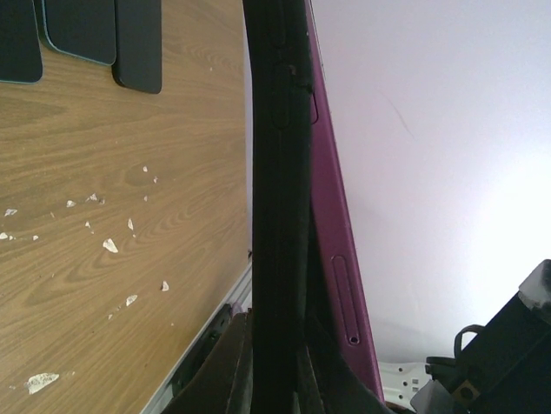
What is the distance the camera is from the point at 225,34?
21.83 inches

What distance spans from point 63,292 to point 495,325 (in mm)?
297

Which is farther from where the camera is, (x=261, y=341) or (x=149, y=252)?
(x=149, y=252)

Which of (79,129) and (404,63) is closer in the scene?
(79,129)

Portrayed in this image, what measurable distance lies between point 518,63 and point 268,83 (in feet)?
2.405

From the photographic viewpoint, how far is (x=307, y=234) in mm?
69

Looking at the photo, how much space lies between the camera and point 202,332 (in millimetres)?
542

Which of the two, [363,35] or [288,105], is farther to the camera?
[363,35]

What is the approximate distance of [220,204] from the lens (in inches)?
22.91

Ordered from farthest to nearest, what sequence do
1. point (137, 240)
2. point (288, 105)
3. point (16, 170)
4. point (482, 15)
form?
point (482, 15)
point (137, 240)
point (16, 170)
point (288, 105)

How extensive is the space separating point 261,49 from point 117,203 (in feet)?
0.994

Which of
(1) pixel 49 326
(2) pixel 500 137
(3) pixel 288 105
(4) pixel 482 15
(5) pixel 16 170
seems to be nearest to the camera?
(3) pixel 288 105

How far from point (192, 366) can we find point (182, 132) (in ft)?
1.096

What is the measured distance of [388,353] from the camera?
82.6 centimetres

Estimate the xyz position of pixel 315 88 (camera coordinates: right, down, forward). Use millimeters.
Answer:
(10, -29, 84)

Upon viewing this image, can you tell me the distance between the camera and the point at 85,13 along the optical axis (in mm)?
263

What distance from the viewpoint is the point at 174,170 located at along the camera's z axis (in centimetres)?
42.5

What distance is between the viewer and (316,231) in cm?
9.0

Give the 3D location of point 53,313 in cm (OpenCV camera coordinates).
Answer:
(-17.2, 8.2, 26.0)

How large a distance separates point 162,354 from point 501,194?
671 millimetres

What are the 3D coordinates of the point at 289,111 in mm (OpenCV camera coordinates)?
(3, -18, 64)

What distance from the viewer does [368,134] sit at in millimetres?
696

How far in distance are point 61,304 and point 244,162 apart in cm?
47.2
